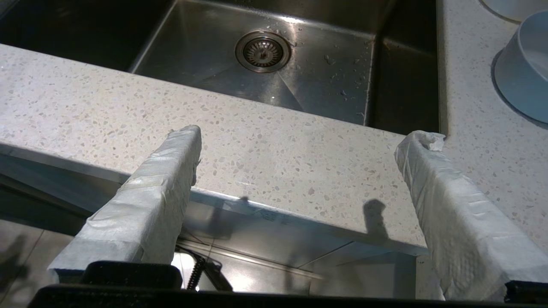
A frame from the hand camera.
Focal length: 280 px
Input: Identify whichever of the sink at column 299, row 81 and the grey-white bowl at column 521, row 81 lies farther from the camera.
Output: sink
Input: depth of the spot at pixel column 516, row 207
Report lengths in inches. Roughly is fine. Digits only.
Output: 9
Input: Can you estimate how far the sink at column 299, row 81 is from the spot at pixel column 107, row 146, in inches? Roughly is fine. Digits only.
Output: 16
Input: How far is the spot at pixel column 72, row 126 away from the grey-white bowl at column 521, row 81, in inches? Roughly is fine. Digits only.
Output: 16
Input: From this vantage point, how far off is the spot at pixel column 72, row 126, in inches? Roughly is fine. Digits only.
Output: 9
